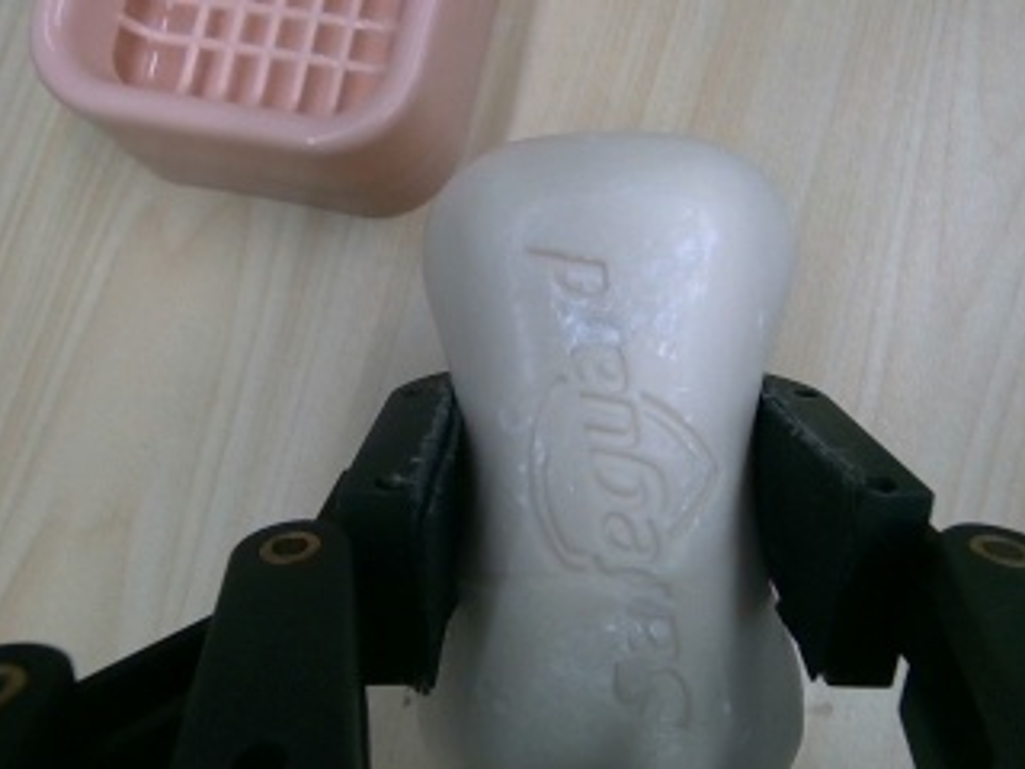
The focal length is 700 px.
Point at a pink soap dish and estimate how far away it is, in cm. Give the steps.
Location: (293, 100)
Edge pixels: (72, 107), (469, 107)
Apparent size = 469 − 72 = 397 px
True size ≈ 8.0 cm
Distance from the camera = focal length × true size ÷ apparent size = 700 × 8.0 ÷ 397 = 14.1 cm
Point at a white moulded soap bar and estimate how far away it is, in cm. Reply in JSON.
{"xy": [610, 257], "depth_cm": 7.5}
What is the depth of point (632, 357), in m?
0.07
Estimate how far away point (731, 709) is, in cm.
7.4
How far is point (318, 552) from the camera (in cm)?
6.6
